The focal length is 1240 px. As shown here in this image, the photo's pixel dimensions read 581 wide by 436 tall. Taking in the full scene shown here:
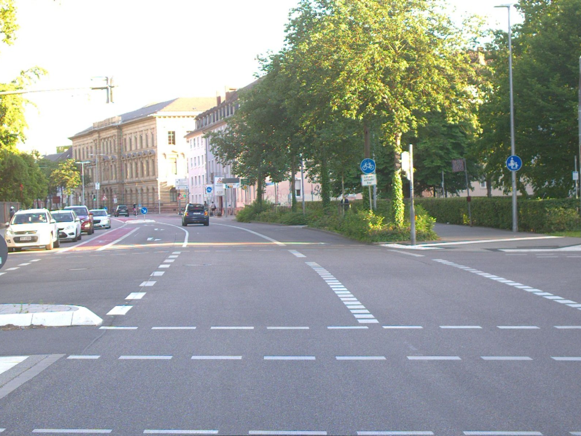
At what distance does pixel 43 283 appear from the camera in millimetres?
25250

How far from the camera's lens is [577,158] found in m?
55.4

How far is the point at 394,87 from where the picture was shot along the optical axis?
42.2 metres

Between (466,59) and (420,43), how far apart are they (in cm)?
247

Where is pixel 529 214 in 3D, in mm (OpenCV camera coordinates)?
(9218, -119, 48177)

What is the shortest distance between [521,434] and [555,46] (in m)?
40.8

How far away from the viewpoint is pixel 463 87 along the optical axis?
50143 mm

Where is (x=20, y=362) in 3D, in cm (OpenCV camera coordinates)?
(-259, 137, 1188)

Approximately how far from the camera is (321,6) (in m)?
50.7

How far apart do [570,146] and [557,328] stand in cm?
3358

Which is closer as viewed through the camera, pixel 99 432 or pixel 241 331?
pixel 99 432

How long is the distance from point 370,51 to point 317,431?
34.6 metres

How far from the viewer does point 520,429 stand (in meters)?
8.46

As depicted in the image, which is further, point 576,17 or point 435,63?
point 576,17

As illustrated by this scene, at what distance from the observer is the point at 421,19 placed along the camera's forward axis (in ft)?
134

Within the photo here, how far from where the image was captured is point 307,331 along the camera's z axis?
14890 millimetres

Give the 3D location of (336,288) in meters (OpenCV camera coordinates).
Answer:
(0.80, 1.23, 21.87)

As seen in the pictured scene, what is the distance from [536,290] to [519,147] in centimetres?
3236

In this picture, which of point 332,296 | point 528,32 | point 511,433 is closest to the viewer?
point 511,433

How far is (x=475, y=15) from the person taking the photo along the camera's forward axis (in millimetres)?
41859

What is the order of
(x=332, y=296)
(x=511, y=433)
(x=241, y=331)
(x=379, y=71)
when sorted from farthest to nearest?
1. (x=379, y=71)
2. (x=332, y=296)
3. (x=241, y=331)
4. (x=511, y=433)

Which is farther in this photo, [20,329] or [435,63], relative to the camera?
[435,63]

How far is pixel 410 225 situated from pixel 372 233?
3.38 m
